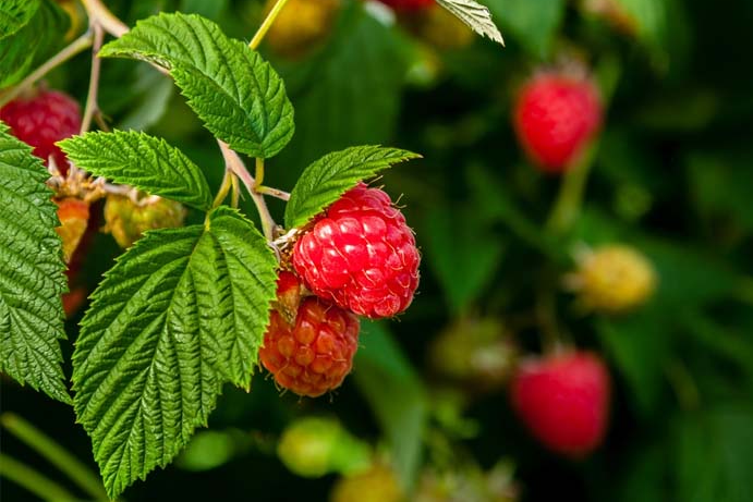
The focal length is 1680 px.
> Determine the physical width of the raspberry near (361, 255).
20 millimetres
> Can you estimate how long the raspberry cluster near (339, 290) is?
34 millimetres
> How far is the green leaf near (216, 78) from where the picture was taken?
266 millimetres
